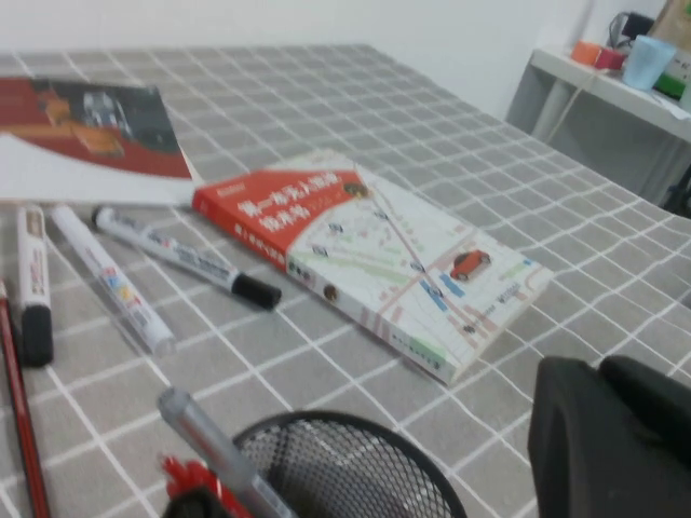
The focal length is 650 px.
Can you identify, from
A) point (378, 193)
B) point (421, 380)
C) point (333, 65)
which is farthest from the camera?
point (333, 65)

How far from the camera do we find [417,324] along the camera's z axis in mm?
446

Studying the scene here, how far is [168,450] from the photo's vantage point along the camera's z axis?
332 millimetres

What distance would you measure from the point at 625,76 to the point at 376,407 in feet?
3.64

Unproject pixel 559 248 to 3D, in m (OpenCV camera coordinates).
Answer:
(0.210, -0.019, 0.624)

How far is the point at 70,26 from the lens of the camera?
2.336 ft

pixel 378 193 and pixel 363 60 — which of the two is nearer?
pixel 378 193

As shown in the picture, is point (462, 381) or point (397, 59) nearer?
point (462, 381)

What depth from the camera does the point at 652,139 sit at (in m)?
1.44

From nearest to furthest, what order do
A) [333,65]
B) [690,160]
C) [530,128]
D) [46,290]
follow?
[46,290] < [333,65] < [690,160] < [530,128]

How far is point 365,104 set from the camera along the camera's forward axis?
2.707 feet

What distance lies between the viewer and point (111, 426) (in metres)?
0.34

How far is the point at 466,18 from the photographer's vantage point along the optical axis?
115.0 cm

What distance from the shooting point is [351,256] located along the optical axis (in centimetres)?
49.4

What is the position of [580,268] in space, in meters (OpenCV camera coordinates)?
(0.221, 0.000, 0.603)

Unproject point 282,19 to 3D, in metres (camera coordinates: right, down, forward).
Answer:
(-0.077, -0.340, 0.900)

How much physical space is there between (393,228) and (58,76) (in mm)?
381

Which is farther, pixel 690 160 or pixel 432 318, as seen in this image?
pixel 690 160

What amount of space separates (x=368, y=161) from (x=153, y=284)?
0.32 metres

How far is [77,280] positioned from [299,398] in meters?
0.16

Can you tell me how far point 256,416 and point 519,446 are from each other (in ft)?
0.52

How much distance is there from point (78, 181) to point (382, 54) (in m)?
0.63

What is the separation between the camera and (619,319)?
0.55 m
